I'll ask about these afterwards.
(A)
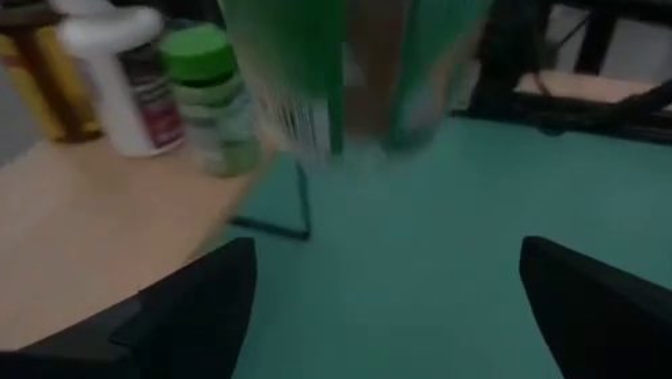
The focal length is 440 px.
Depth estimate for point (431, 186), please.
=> 0.501 m
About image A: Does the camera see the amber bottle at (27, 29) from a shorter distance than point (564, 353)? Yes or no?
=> no
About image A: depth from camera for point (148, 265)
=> 0.264 m
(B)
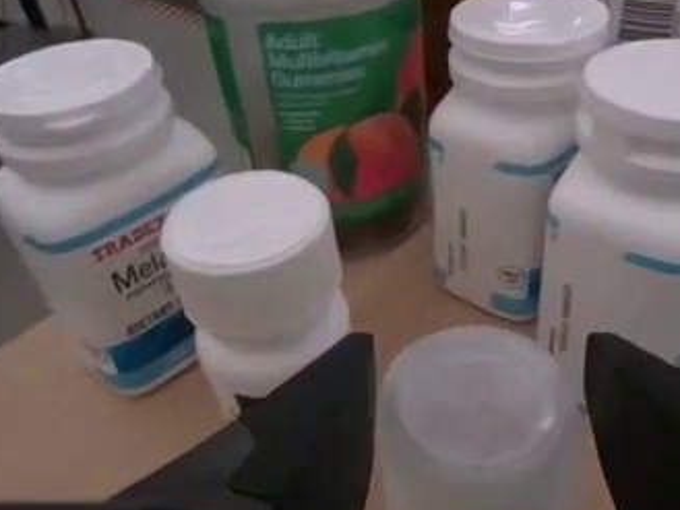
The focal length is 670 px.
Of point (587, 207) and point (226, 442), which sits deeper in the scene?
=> point (587, 207)
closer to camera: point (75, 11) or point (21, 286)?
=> point (21, 286)
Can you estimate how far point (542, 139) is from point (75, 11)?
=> 3.290 m
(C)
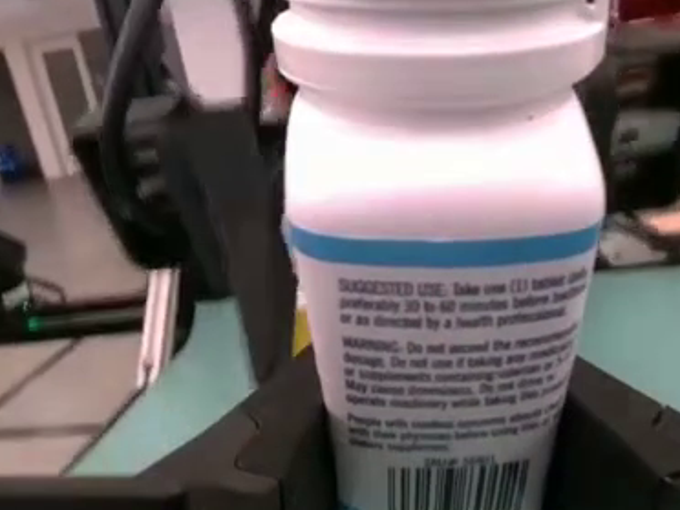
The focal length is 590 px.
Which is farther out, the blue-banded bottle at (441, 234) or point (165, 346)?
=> point (165, 346)
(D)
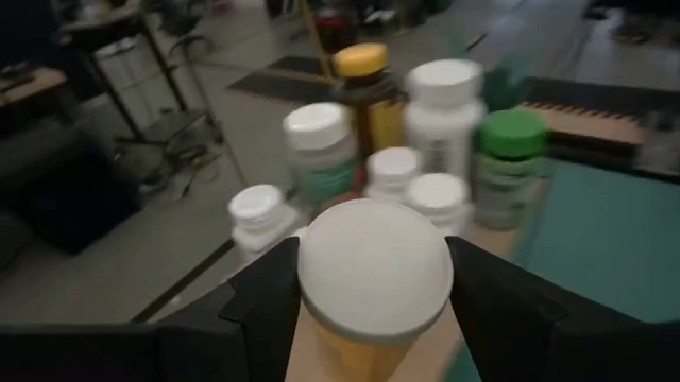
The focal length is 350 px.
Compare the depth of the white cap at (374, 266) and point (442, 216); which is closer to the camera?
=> the white cap at (374, 266)
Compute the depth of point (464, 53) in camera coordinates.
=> 3.059 m
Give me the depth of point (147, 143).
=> 2.649 m
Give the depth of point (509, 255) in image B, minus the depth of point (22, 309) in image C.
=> -0.485 m
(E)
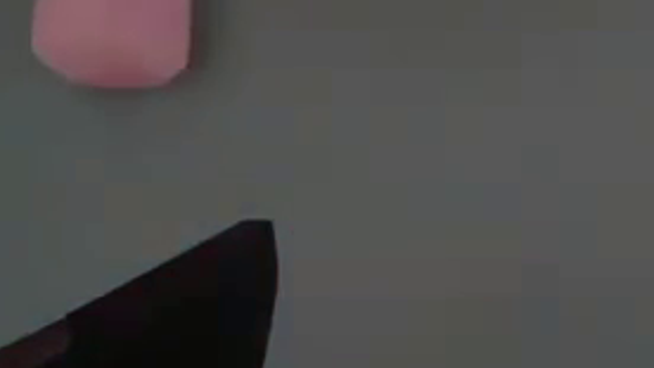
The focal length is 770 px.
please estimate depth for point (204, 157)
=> 0.186 m
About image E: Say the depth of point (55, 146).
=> 0.193 m
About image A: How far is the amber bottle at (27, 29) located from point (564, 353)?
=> 0.363 m
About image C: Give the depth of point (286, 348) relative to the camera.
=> 0.144 m
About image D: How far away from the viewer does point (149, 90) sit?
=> 3.540 m
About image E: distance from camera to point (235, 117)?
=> 0.188 m
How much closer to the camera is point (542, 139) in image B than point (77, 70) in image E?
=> 0.026 m
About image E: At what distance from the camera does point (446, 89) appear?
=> 0.182 m
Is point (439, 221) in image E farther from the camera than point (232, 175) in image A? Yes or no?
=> no
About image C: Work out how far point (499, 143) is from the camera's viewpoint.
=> 0.061 m
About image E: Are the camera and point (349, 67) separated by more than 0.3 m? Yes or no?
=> no
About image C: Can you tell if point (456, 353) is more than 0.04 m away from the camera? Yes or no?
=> yes
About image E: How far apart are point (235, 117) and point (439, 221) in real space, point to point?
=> 0.055 m
